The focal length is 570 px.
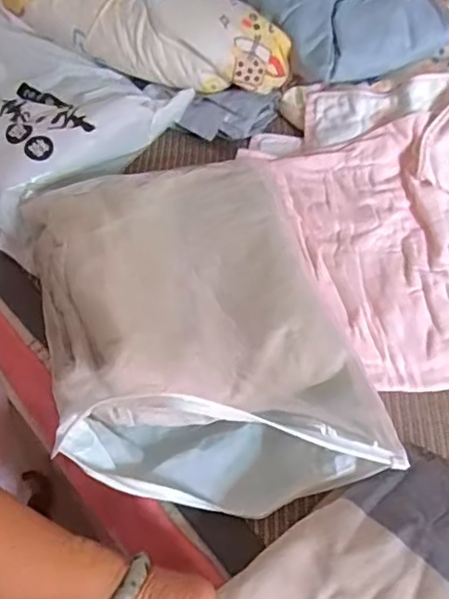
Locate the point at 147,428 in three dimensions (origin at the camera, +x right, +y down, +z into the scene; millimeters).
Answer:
(-76, 125, 545)

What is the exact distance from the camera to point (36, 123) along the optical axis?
704 millimetres

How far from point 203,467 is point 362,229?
1.145 feet

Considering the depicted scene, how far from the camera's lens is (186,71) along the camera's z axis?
76.7 cm

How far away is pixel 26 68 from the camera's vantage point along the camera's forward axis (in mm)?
796

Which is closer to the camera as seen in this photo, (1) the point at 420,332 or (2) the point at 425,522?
(2) the point at 425,522

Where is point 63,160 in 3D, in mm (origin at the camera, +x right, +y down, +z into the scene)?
(-201, -172, 689)

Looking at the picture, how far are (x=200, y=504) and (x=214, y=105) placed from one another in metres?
0.53

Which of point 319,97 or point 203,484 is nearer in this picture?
point 203,484

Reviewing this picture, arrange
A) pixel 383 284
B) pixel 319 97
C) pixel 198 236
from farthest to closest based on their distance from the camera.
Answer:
pixel 319 97, pixel 383 284, pixel 198 236

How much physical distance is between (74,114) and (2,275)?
0.23m

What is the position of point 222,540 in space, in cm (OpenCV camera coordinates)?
(-0.4, 21.1, 50.2)

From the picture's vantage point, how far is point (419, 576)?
1.395ft

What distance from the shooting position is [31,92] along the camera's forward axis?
2.594 ft

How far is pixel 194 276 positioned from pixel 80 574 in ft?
0.89

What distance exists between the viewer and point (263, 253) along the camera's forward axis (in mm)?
583

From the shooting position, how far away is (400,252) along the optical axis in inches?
27.07

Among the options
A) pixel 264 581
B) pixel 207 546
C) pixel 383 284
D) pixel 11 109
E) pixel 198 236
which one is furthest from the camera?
pixel 11 109

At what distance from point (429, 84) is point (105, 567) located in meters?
0.68

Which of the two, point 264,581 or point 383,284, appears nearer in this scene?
point 264,581

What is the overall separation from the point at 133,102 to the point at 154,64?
64 millimetres

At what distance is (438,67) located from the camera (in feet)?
2.56

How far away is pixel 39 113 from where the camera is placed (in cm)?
72.5
